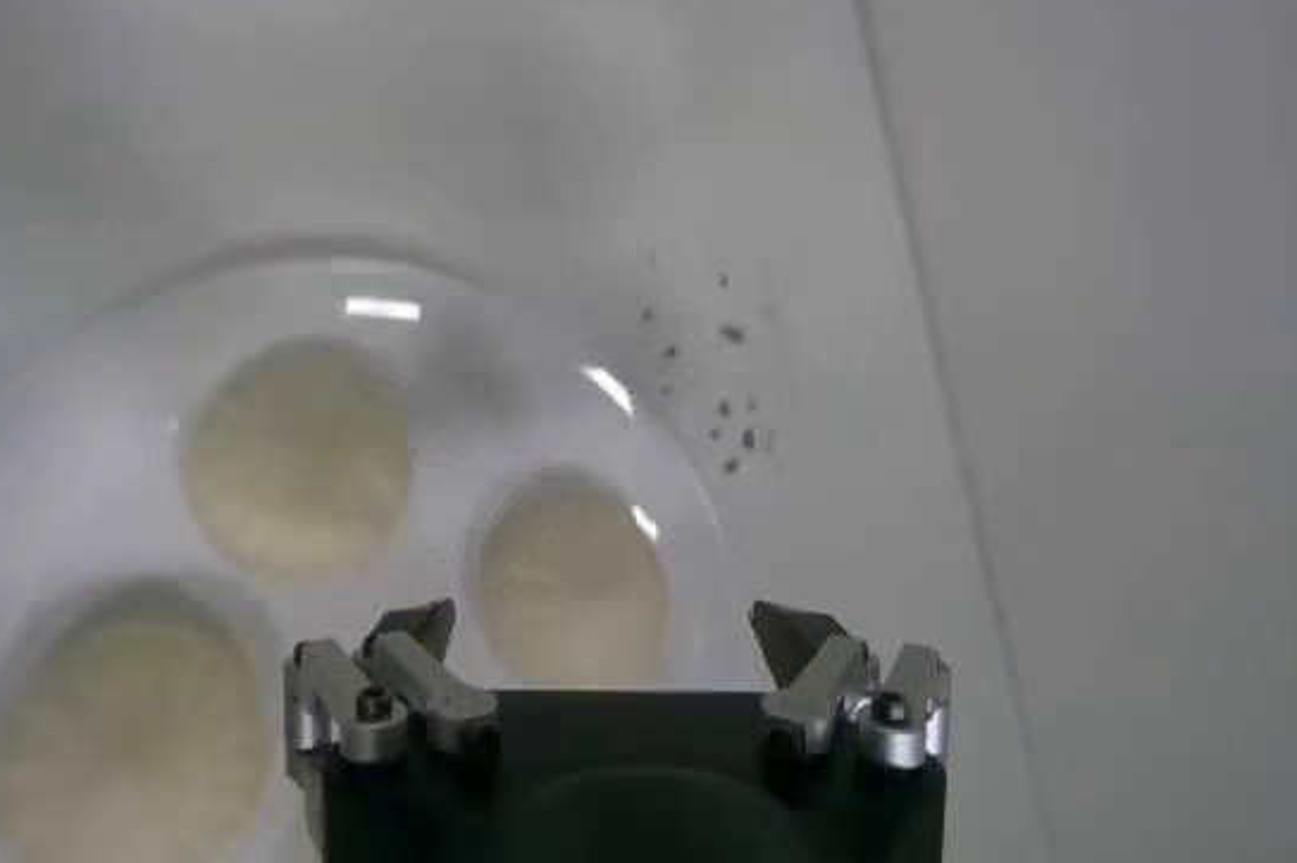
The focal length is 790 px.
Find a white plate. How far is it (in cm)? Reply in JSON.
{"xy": [39, 518], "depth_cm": 25.9}
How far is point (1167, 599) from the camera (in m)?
0.47
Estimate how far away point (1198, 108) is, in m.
0.51
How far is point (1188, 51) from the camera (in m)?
0.51
